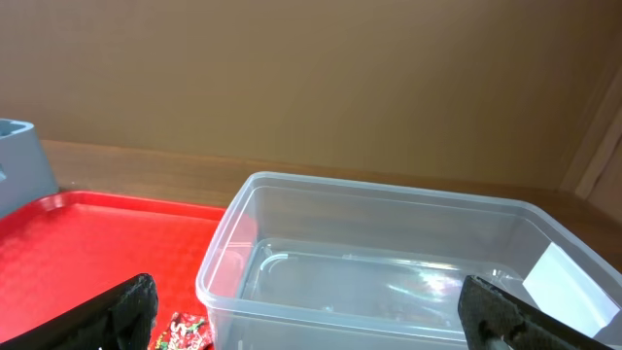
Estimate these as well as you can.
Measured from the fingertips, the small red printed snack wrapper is 21.9 cm away.
